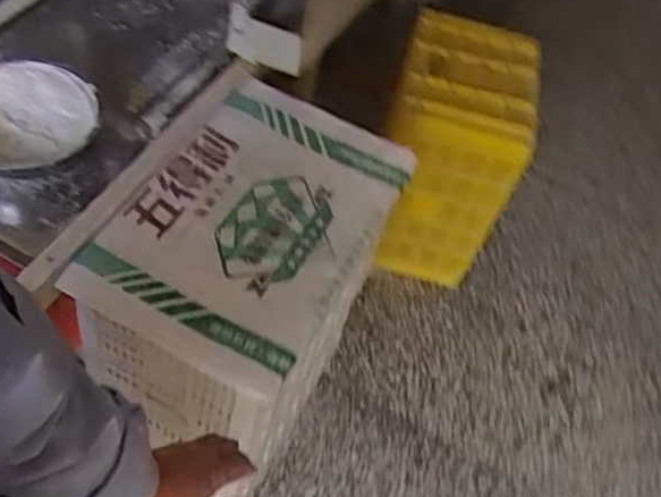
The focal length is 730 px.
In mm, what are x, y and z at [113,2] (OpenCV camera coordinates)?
(-384, -435, 1272)

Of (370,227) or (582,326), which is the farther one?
(582,326)

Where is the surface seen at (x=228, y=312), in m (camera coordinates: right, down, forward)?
(-0.147, 0.092, 1.045)

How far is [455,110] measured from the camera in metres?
1.502

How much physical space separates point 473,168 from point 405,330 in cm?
43.1

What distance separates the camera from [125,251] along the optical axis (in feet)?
3.335

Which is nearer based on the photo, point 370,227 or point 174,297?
point 174,297

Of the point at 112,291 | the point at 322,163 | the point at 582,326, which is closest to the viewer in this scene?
the point at 112,291

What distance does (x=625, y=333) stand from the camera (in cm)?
189.8

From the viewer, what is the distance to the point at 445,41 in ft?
5.178

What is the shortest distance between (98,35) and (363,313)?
870 mm

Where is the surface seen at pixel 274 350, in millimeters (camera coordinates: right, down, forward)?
(-74, 135, 973)

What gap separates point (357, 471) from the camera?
1.537m

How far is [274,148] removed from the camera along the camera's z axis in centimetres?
111.6

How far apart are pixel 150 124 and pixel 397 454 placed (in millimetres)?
872

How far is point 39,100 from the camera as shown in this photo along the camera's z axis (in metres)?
1.104

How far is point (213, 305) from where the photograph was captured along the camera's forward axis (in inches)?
41.08

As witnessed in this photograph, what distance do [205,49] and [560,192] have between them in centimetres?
117.3

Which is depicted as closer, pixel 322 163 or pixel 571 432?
pixel 322 163

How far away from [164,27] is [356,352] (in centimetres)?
82.6

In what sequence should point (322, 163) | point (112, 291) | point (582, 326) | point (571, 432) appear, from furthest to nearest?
1. point (582, 326)
2. point (571, 432)
3. point (322, 163)
4. point (112, 291)

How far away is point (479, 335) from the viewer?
181.8 cm

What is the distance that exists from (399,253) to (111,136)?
844 mm
